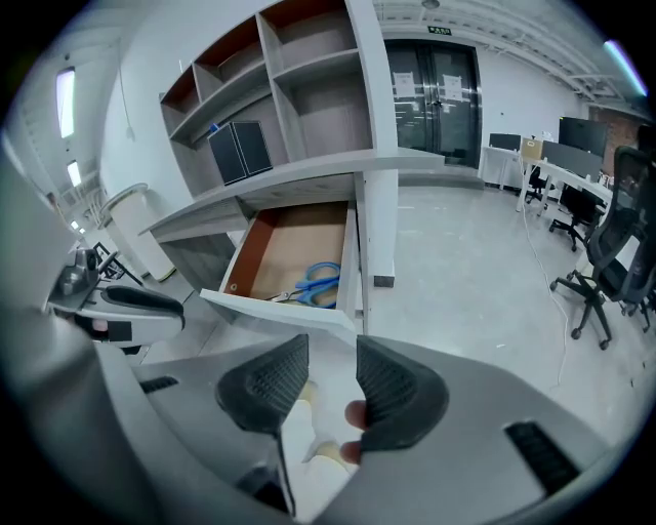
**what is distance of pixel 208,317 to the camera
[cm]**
Around 79.9 cm.

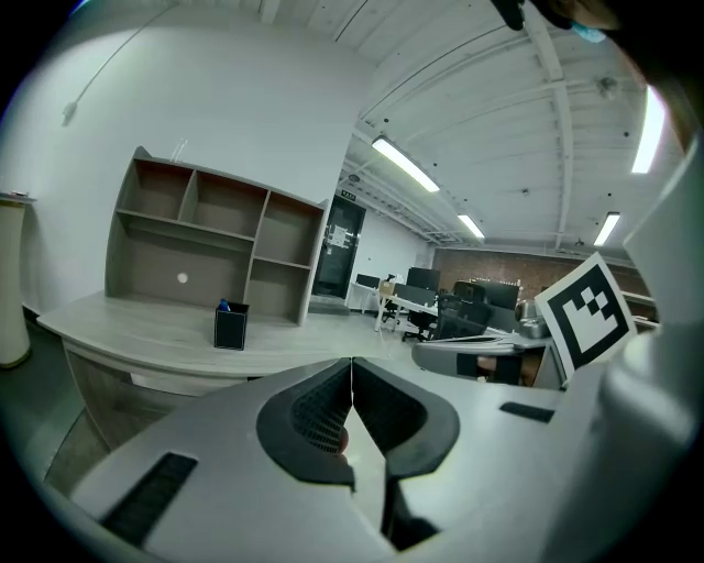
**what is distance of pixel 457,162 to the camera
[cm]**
Around 185.9 cm.

